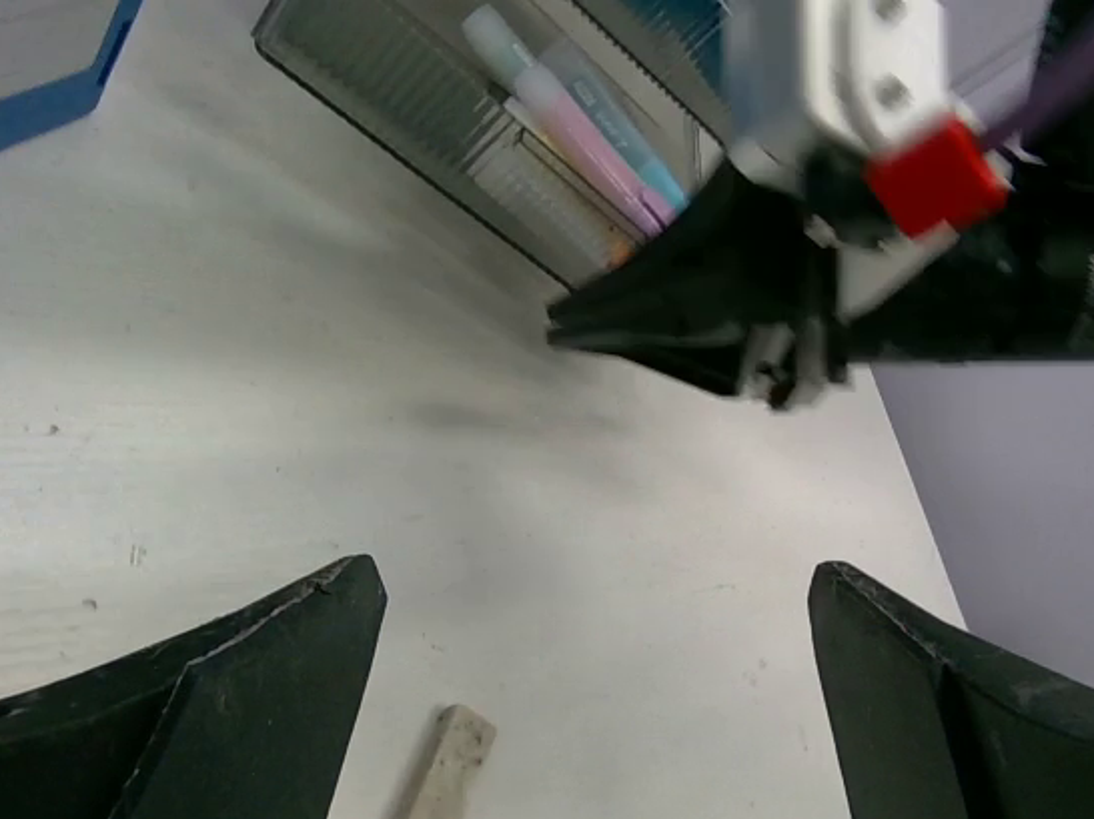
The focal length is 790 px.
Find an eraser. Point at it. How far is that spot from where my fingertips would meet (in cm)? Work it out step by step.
Where the fingertips would meet: at (592, 577), depth ≈ 14.9 cm
Eraser: at (439, 785), depth ≈ 27.8 cm
Forward = object depth - fingertip depth = 27.8 - 14.9 = 12.9 cm
Right of the fingertips ≈ -5.9 cm
Down from the fingertips ≈ 8.9 cm
Straight-line distance = √(forward² + right² + down²) = √(12.9² + (-5.9)² + 8.9²) = 16.7 cm
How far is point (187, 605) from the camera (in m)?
0.250
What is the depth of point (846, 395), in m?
0.681
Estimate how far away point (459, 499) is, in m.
0.343
